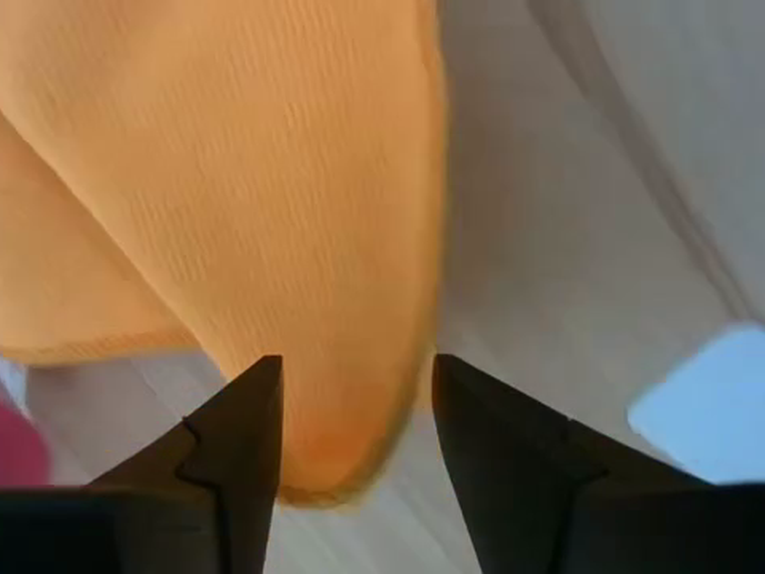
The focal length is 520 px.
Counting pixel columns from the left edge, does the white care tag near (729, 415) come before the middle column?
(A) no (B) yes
A
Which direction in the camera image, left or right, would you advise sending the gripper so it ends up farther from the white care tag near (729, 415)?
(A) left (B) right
A
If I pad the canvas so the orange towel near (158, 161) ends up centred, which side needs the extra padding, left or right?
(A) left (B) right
A
